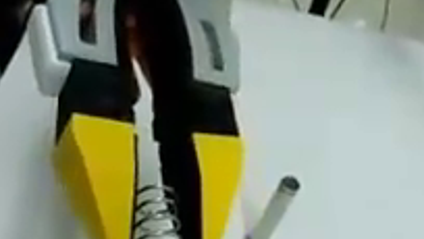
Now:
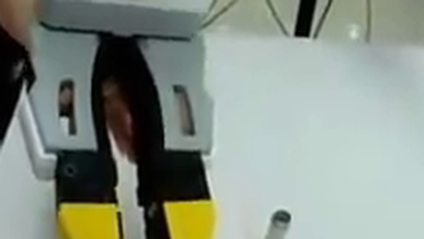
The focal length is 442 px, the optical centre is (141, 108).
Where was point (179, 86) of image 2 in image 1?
[207, 22]
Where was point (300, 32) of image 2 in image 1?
[315, 12]
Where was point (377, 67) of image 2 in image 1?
[393, 58]
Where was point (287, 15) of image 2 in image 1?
out of view
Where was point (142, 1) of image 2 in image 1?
out of view
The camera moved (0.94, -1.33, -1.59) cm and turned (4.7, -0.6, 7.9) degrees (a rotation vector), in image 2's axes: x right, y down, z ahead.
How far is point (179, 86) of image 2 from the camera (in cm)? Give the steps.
Same point in image 1: (207, 22)
Lens distortion: small
Corrected for the turn = (207, 22) rotated by (-4.7, 0.6, -7.9) degrees = (201, 50)
Shift in y = 50 - 86 = -36 px
Pixels from centre = 50 - 108 = -58 px
Depth = (focal length · move down - pixels from centre · move ahead) / shift = (442 · (-1.33) - (-58) · (-1.59)) / (-36) = (-587.86 - 92.22) / (-36) = -680.08 / (-36) = 18.9 cm
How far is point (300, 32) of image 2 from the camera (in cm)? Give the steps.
Same point in image 1: (315, 12)
Lens distortion: too large to triangulate
Depth by eye ≈ 85.4 cm
